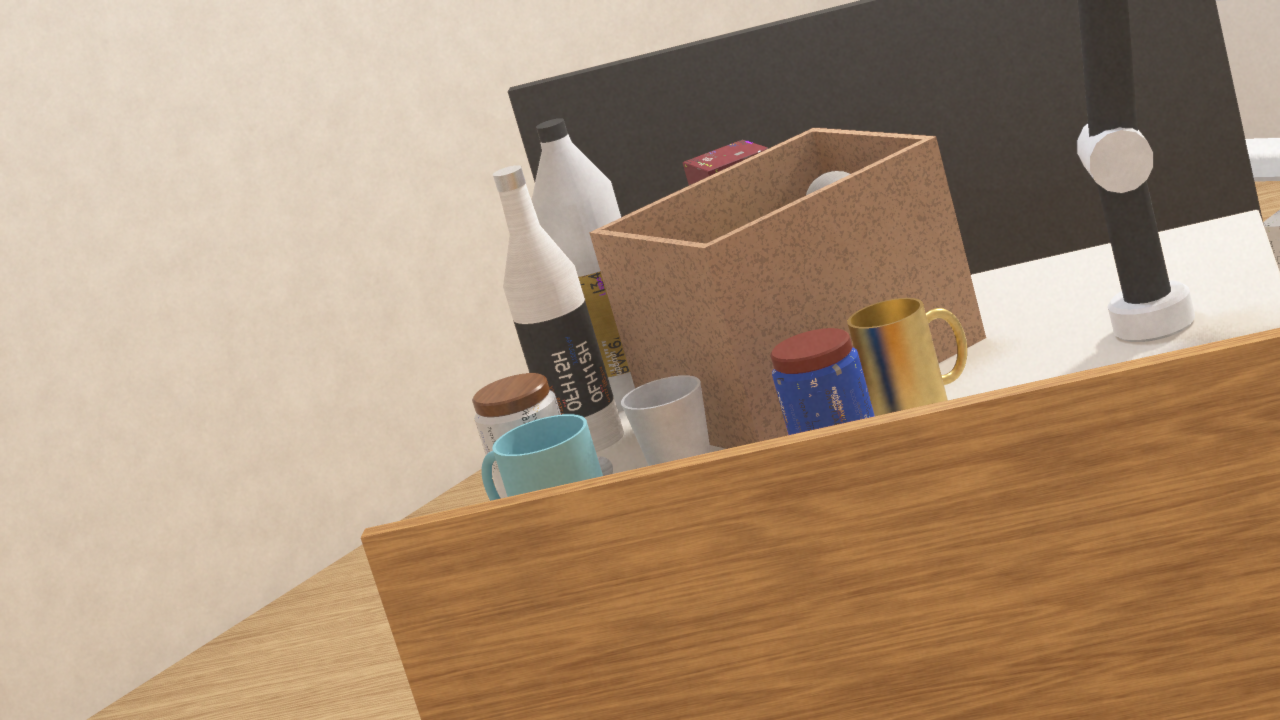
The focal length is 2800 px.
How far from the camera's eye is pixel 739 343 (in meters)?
2.695

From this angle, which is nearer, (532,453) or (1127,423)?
(1127,423)

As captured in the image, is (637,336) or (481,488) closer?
(637,336)

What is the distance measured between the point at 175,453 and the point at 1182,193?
2.512 metres

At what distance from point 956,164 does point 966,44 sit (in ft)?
0.467

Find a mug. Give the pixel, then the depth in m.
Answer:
(903, 354), 2.650 m

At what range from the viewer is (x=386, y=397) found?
5.584 metres

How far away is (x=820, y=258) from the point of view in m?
2.739

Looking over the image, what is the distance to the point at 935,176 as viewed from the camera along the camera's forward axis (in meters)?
2.809

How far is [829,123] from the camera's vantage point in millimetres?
3242

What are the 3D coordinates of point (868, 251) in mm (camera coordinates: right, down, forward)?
(226, -107, 2772)

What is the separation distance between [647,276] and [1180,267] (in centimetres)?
57.2

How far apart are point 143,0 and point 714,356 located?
2690mm

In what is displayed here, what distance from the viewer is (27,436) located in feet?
16.351

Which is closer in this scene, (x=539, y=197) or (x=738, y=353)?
(x=738, y=353)

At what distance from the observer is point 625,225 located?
9.303 ft

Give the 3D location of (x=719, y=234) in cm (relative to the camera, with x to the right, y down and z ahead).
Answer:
(8.2, -13.0, 290.3)

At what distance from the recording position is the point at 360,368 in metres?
5.534
